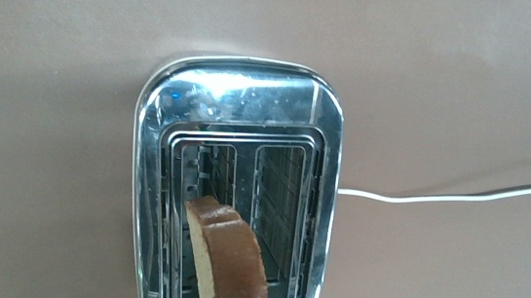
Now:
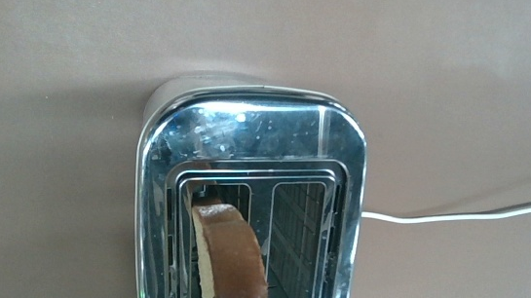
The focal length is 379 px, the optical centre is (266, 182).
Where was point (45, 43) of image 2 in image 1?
[55, 21]
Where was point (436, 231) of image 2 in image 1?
[423, 211]
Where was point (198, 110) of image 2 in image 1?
[189, 76]
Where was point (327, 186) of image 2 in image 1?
[306, 151]
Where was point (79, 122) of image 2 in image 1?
[85, 96]
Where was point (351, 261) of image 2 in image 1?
[329, 223]
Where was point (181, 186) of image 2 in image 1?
[174, 145]
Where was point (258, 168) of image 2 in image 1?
[243, 132]
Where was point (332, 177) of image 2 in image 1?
[311, 143]
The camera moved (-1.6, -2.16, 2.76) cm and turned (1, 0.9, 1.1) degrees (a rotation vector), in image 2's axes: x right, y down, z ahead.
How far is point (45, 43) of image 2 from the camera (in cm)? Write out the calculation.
In image 1: (55, 21)
Lens distortion: small
Corrected for the turn = (55, 21) rotated by (-1, -0.9, -1.1) degrees = (46, 31)
Shift in y = 31 - 43 = -12 px
Pixels from centre = 31 - 182 = -151 px
Depth = (focal length * move down - pixels from centre * move ahead) / shift = (379 * (-2.16) - (-151) * 2.76) / (-12) = (-818.64 - (-416.76)) / (-12) = -401.88 / (-12) = 33.5 cm
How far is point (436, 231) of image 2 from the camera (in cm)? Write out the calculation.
In image 1: (423, 211)
Lens distortion: small
Corrected for the turn = (423, 211) rotated by (-1, -0.9, -1.1) degrees = (417, 215)
Shift in x = 417 - 436 = -19 px
Pixels from centre = 417 - 266 = 151 px
Depth = (focal length * move right - pixels from centre * move ahead) / shift = (379 * (-1.6) - 151 * 2.76) / (-19) = (-606.4 - 416.76) / (-19) = -1023.16 / (-19) = 53.9 cm
